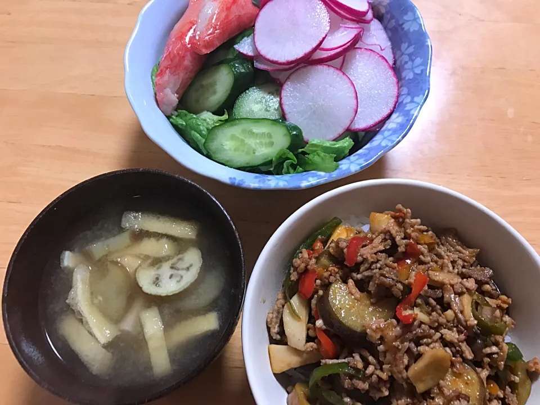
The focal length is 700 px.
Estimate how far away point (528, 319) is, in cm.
28.6
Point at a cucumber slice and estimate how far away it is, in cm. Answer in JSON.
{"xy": [247, 142], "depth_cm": 33.4}
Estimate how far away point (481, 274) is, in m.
0.291
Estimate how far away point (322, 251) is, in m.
0.296
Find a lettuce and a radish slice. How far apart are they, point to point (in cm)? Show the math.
Lettuce: pixel (196, 127), depth ≈ 34.2 cm
Radish slice: pixel (371, 87), depth ≈ 34.8 cm
Offset across the image ≈ 8.9 cm
Depth offset = 34.8 - 34.2 = 0.6 cm
Total distance = √(offset across the image² + depth offset²) = √(8.9² + 0.6²) = 8.9 cm
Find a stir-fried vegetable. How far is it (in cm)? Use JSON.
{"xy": [307, 244], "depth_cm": 30.1}
